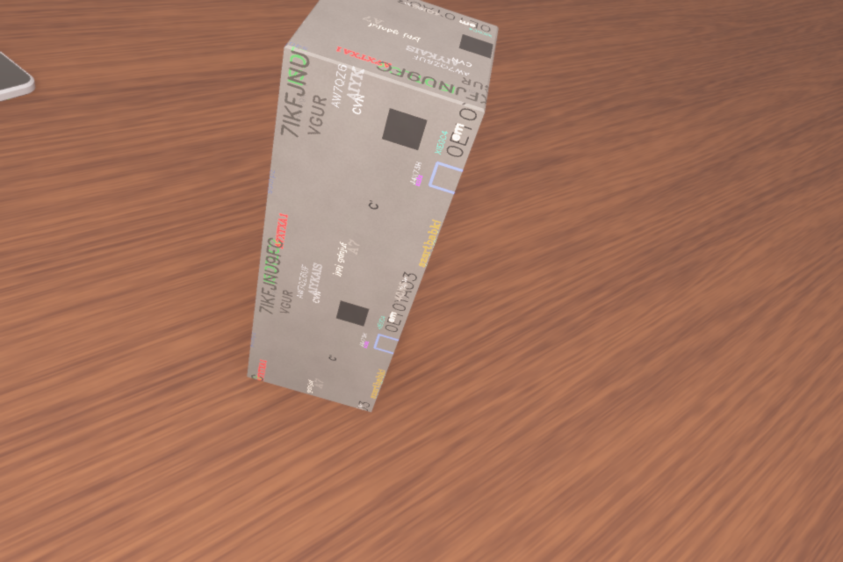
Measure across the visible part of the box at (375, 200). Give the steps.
Actual size ≈ 7.0 cm
Opposite edges: (270, 170), (443, 220)
Size in the image = √((443 - 270)² + (220 - 170)²) = 180 px
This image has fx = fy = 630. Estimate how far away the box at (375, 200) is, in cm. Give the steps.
Distance = focal length × actual size / size in the image = 630 × 7.0 / 180 = 24.5 cm
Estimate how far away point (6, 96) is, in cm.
43.9
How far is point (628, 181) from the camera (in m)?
0.588
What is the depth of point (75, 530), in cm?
26.8
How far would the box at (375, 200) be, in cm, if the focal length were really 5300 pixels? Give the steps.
Distance = focal length × actual size / size in the image = 5300 × 7.0 / 180 = 206.1 cm
